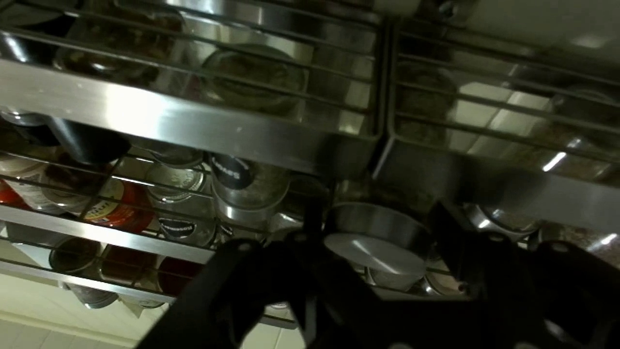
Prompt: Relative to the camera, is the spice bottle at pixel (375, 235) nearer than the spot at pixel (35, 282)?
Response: yep

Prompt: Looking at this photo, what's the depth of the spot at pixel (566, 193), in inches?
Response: Roughly 4.8 inches.

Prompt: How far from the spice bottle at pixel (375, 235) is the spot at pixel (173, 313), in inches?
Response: Looks like 3.3 inches.

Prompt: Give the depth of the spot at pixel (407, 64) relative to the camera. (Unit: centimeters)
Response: Somewhere near 15.6 centimeters.

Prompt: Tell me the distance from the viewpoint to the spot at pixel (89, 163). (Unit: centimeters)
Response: Somewhere near 21.1 centimeters.

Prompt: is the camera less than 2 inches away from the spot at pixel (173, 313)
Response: nope

